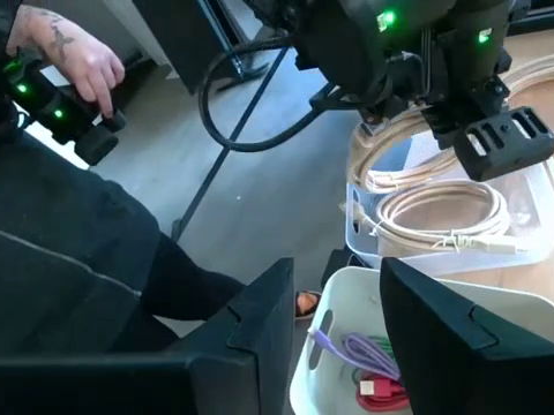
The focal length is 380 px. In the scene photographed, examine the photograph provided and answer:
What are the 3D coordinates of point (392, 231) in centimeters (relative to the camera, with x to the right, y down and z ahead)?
(11.5, 2.3, 36.0)

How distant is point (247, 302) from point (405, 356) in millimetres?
39

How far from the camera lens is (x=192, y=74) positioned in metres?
3.15

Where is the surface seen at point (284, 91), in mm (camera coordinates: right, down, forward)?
(55, -766, 2466)

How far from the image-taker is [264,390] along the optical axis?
2.59 inches

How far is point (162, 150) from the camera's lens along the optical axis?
2.91m

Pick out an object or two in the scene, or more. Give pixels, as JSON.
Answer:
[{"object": "person", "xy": [35, 219]}]

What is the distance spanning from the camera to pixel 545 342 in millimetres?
57

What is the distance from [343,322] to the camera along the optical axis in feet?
1.24

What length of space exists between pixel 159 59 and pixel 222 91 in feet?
4.29

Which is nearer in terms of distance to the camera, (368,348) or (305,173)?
(368,348)

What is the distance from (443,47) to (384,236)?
190 mm

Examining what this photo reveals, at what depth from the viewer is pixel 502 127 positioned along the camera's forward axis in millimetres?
225

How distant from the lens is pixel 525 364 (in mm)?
44

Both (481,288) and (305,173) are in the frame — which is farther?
(305,173)

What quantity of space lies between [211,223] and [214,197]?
0.625 ft

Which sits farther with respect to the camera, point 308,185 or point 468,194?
point 308,185

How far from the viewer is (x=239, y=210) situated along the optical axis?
2031 millimetres
